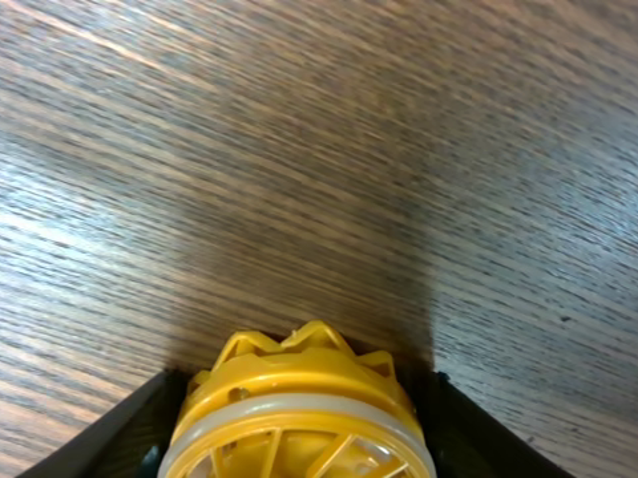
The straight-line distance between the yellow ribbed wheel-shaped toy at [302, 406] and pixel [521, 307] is 5.1 cm.
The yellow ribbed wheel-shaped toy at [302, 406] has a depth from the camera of 6.9 cm.
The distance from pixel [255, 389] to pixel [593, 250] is 6.9 cm.
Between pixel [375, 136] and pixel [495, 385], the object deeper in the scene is pixel [495, 385].
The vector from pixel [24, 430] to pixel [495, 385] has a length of 11.2 cm.
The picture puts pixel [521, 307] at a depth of 9.1 cm.
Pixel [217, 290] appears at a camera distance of 8.5 cm.
